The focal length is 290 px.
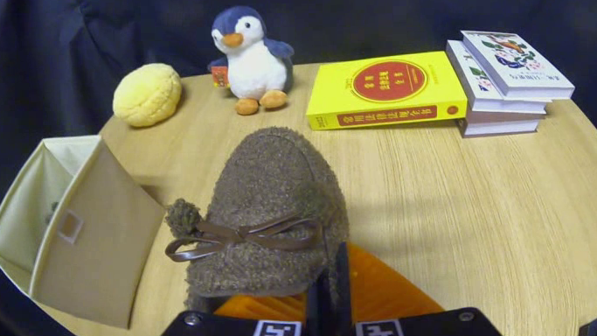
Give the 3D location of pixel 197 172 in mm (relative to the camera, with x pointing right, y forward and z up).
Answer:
(-173, 470, -13)

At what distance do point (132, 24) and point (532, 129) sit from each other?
1.178 meters

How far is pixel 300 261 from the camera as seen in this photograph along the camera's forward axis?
0.120 metres

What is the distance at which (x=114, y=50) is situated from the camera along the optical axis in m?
0.803

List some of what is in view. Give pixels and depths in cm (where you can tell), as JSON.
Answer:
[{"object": "yellow round bun-like toy", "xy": [147, 94], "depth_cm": 52.4}, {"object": "plush penguin", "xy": [249, 61], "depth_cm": 49.5}, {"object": "thin brown bow", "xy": [239, 236], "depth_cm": 13.0}, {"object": "fuzzy brown shoe", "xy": [274, 206], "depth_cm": 14.4}, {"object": "beige storage box", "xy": [78, 231]}, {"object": "yellow book", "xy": [385, 89], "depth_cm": 44.2}]

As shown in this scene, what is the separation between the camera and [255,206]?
145 mm

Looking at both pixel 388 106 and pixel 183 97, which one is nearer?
pixel 388 106

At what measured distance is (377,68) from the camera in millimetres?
494

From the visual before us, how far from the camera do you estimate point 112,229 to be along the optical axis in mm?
302

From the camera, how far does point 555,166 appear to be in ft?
1.041

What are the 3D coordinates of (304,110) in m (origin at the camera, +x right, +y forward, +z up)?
(0.011, 0.529, 0.123)

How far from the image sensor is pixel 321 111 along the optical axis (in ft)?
1.492

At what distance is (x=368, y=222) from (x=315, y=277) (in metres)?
0.254

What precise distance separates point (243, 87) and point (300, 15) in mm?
294

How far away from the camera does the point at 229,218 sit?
0.143 m

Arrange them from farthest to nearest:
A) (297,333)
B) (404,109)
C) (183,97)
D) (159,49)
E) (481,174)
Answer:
(159,49)
(183,97)
(404,109)
(481,174)
(297,333)

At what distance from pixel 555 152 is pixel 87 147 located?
678mm
